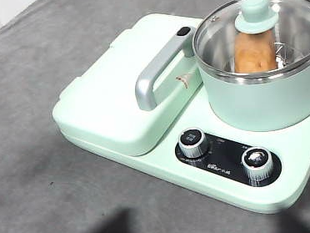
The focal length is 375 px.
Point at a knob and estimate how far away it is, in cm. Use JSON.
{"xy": [255, 11], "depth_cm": 40.7}
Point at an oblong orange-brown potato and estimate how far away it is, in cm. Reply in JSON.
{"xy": [255, 51], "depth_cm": 42.9}
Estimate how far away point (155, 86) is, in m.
0.477
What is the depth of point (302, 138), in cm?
43.6
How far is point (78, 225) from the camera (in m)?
0.493
